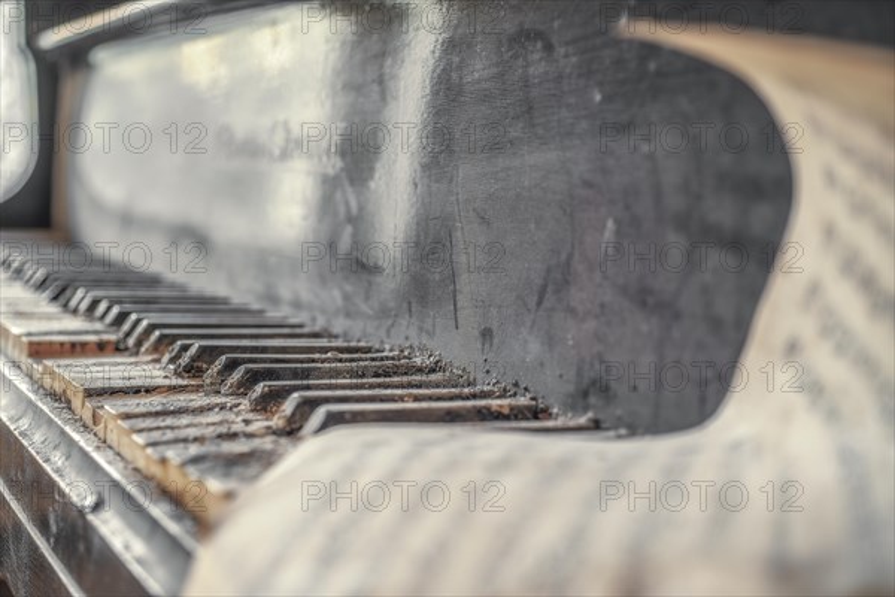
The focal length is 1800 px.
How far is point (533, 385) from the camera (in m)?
0.714
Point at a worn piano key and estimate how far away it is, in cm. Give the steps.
Location: (418, 414)
Edges: (308, 420), (534, 408)
Size in pixels = sqrt((534 - 308)^2 + (420 - 408)^2) = 226 px
Actual size ≈ 8.3 cm
Depth = focal length * actual size / size in pixels = 1800 * 8.3 / 226 = 66.1 cm
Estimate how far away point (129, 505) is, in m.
0.599
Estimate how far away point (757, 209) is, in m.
0.606
